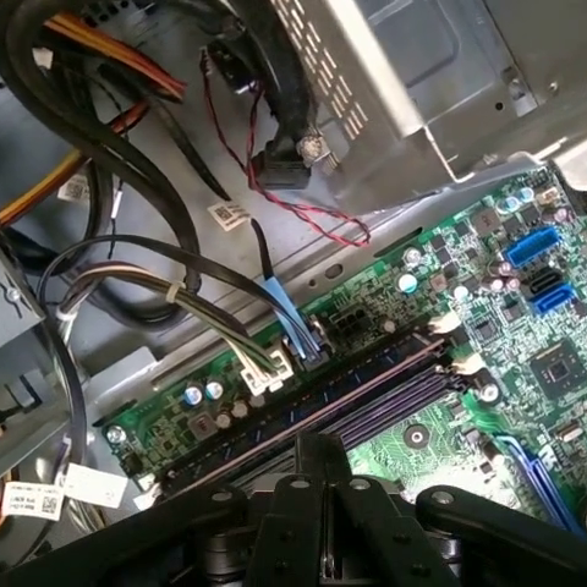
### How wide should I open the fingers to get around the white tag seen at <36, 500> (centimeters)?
1.3 centimeters

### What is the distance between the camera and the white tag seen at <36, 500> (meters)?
0.194 meters

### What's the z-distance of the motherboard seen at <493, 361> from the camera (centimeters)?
22.0 centimeters

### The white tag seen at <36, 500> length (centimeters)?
2.3 centimeters

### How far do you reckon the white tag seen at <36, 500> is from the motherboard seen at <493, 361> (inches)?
8.1 inches

